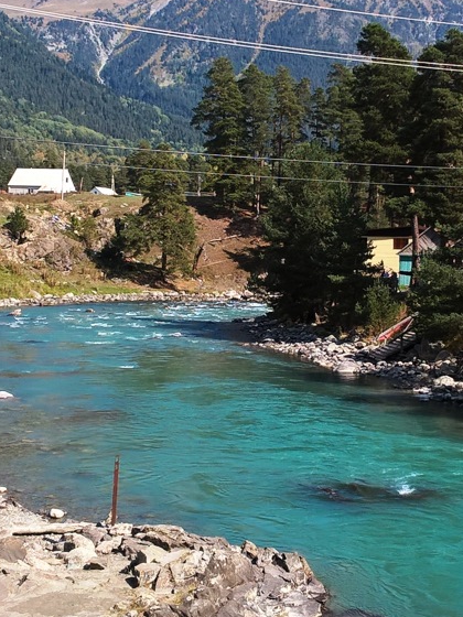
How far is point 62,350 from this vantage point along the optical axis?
37.9 metres

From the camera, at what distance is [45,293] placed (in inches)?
2428

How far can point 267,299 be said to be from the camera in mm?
60045

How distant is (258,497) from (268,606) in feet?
18.6

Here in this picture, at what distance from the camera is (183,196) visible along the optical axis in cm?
6908

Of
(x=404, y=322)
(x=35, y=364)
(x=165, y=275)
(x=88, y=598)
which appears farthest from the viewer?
(x=165, y=275)

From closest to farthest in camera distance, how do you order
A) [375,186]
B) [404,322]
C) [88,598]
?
[88,598]
[404,322]
[375,186]

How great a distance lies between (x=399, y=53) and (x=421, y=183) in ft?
39.3

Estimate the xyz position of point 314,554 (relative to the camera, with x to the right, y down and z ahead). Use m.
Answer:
(1.41, 4.14, 15.62)

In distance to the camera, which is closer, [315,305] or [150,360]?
[150,360]

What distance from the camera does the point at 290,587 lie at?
13789mm

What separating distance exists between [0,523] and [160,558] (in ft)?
11.5

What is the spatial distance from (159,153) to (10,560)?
5711 centimetres

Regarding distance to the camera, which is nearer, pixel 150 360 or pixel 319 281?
pixel 150 360

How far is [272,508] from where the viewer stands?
1810 cm

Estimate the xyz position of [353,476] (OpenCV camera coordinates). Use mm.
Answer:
(2745, 3764, 20748)

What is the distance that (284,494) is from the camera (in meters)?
19.1

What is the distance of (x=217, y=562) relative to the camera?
13.5 meters

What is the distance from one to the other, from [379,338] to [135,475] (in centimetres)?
2424

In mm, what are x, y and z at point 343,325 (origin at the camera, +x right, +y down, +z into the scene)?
(5659, 841, 46283)

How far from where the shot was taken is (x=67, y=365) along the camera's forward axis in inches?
1352

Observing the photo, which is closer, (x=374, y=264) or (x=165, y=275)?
(x=374, y=264)

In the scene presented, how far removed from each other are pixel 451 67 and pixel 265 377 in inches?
919
